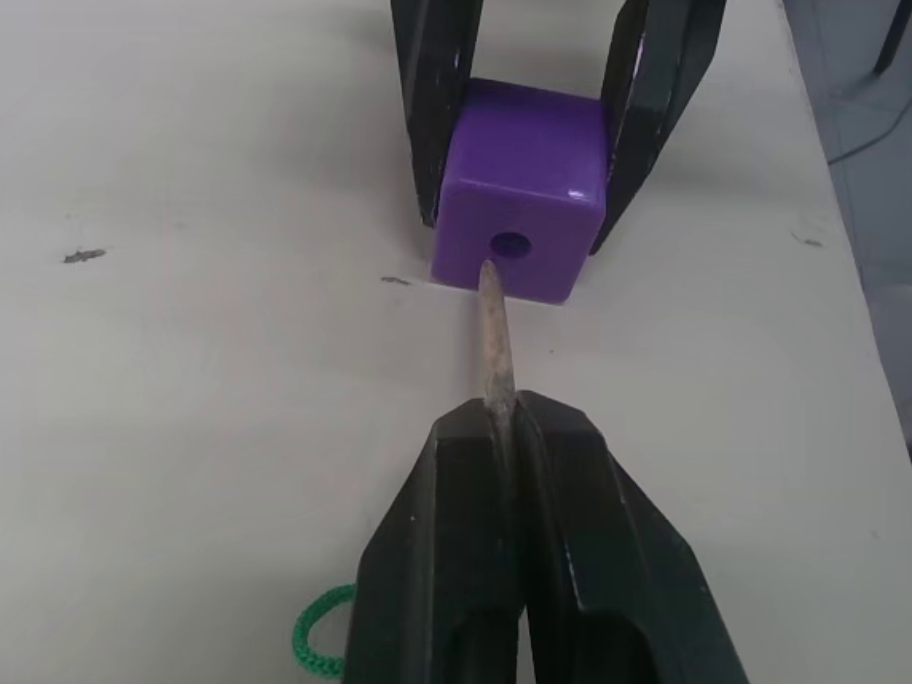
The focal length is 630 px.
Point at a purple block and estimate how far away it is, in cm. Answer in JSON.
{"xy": [522, 193], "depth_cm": 10.8}
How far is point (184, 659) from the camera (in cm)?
9.1
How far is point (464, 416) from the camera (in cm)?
8.8
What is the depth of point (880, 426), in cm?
12.4
